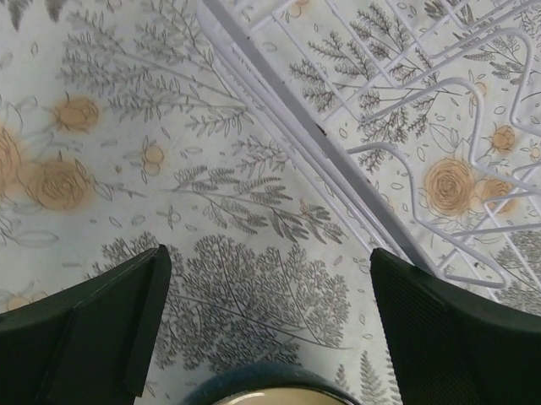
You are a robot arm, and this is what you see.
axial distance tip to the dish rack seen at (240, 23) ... 13.7 centimetres
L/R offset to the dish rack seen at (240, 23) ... left: 1.7 centimetres
